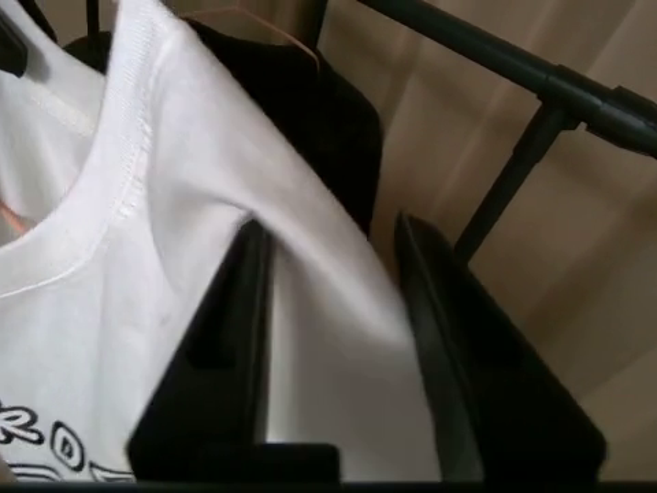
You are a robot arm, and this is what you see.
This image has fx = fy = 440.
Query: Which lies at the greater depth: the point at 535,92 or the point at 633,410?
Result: point at 633,410
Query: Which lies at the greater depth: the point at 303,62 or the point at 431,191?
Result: point at 431,191
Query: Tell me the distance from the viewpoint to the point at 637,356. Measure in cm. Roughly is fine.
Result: 55
